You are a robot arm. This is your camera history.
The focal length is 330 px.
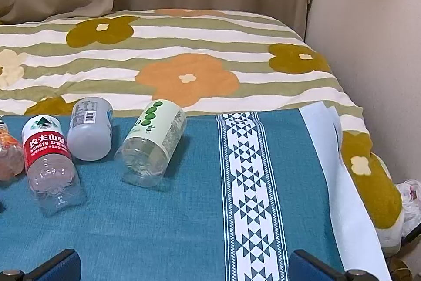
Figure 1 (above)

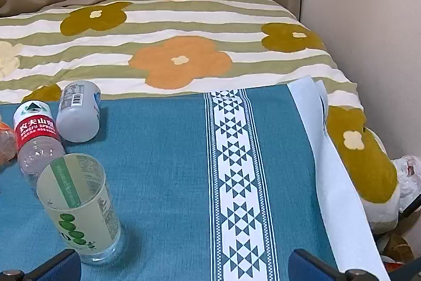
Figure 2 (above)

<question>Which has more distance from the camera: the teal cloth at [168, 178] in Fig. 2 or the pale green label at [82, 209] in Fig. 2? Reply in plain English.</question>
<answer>That's the teal cloth.</answer>
